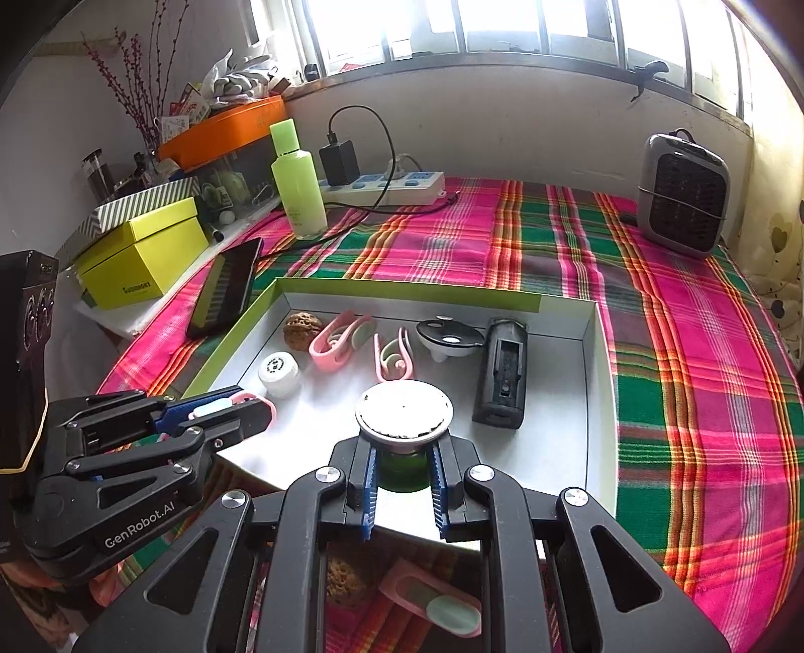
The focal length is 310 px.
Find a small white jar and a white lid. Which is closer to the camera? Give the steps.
Small white jar: at (278, 372), depth ~ 18.8 cm
White lid: at (403, 408), depth ~ 10.5 cm
Depths: 10.5 < 18.8
Answer: white lid
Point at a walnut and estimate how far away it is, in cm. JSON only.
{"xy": [301, 325], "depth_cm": 20.9}
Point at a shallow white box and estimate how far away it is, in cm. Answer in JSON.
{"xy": [597, 351], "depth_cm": 15.0}
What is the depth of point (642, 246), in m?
0.257
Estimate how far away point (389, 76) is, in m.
0.411
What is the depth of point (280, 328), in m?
0.248
